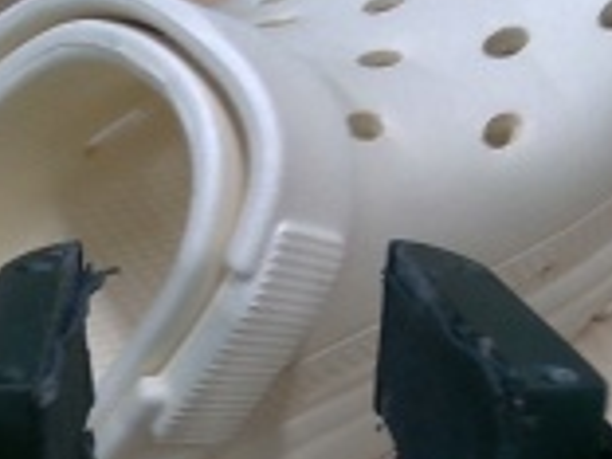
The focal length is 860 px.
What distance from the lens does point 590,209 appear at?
0.169 meters

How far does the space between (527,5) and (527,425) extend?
0.119 metres

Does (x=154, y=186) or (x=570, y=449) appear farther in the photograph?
(x=154, y=186)

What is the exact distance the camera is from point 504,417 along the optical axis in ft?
0.245

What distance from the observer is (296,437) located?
0.535 ft

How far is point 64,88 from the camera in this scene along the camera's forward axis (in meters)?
0.136

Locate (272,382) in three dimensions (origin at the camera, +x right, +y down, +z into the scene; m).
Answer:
(-0.005, 0.024, 0.131)

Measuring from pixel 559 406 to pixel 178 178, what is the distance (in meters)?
0.107

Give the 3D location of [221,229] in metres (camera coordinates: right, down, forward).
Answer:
(-0.010, 0.000, 0.103)

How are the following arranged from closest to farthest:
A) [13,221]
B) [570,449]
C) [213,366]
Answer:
[570,449] → [213,366] → [13,221]

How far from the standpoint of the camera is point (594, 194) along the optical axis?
16.5 cm

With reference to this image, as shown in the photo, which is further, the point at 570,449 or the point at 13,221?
the point at 13,221

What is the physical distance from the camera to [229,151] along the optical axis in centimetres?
9.6

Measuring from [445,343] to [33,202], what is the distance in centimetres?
10.4

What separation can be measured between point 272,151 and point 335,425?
88 millimetres

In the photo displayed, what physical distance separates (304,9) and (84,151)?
55 mm

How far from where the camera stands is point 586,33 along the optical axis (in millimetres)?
169

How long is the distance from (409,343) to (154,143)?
0.087m

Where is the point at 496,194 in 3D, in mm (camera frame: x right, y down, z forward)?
(31, -6, 149)

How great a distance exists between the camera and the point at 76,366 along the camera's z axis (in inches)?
3.19

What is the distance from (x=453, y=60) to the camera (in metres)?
0.163

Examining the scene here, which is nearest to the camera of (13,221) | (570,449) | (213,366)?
(570,449)
